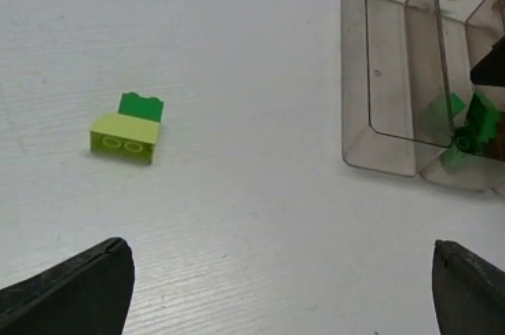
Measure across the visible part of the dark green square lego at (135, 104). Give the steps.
True span ~ 3.1 cm
Endpoints: (120, 101), (161, 111)
Span in pixels = sqrt((161 - 120)**2 + (111 - 101)**2) = 42 px
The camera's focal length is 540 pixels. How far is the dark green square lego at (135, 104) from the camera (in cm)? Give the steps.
Distance = focal length * true span / span in pixels = 540 * 3.1 / 42 = 39.9 cm
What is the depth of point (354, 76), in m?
0.496
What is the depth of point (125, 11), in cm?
47.7
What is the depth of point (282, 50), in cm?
51.8
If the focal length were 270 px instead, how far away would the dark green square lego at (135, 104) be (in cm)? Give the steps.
Distance = focal length * true span / span in pixels = 270 * 3.1 / 42 = 19.9 cm
